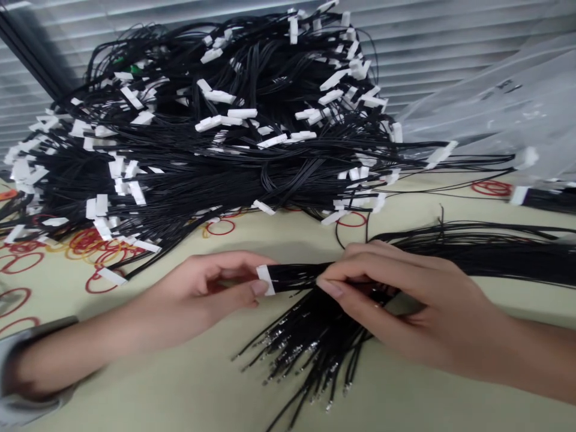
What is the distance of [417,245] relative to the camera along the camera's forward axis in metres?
0.229

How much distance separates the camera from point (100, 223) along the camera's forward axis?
0.520 feet

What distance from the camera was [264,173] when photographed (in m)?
0.235

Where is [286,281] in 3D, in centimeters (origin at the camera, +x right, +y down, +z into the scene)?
(-0.4, 7.0, 15.6)

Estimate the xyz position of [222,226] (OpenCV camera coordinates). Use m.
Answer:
(-0.088, 0.018, 0.237)

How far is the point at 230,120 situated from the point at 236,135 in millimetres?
21

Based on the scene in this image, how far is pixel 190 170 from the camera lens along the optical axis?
0.211m

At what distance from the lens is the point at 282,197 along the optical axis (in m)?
0.238

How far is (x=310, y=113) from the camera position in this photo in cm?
23.5

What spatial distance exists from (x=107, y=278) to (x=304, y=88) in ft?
1.188

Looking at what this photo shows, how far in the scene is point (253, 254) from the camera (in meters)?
0.149

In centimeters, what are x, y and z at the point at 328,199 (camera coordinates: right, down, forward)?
(4.6, -2.7, 25.1)

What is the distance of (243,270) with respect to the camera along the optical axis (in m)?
0.164

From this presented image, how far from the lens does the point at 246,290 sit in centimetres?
13.0

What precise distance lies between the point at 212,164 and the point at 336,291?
0.714ft
